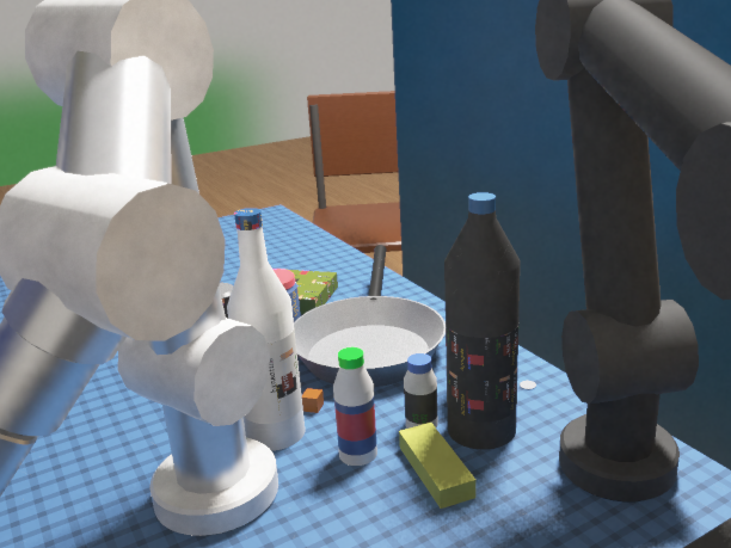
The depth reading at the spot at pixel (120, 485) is 88.6 centimeters.
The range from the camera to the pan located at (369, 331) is 120.2 centimeters.
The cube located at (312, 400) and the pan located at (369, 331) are 23.6 centimeters apart.
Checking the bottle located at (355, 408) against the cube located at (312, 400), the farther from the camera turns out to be the cube.
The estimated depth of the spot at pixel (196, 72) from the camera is 64.7 centimeters.
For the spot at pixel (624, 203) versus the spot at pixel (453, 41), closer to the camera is the spot at pixel (624, 203).
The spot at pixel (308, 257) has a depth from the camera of 153.9 centimeters.
